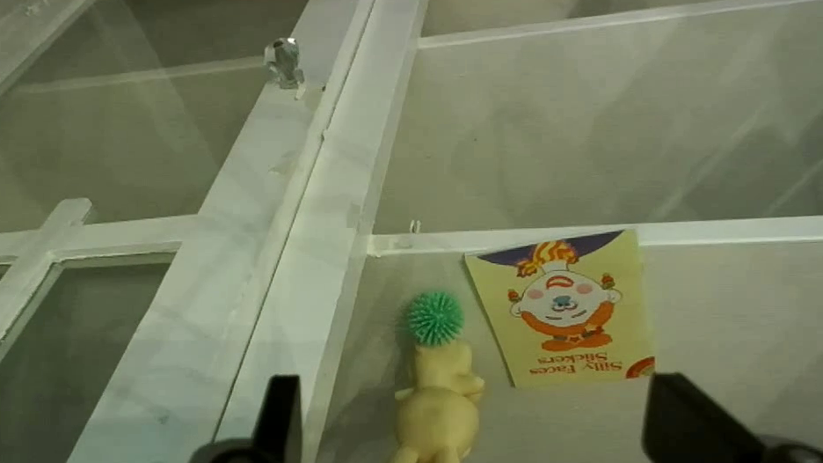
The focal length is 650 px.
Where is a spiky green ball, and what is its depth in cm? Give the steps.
Position in the image: (436, 319)
Opposite edges: (405, 327), (461, 310)
Apparent size = √((461 - 405)² + (327 - 310)²) = 59 px
Physical size ≈ 4.2 cm
Distance from the camera = focal length · physical size / apparent size = 650 · 4.2 / 59 = 46.3 cm
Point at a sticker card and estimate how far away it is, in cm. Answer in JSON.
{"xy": [572, 310], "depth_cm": 44.1}
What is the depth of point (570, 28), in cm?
58.3
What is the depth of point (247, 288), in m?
0.35
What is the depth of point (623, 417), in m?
0.52
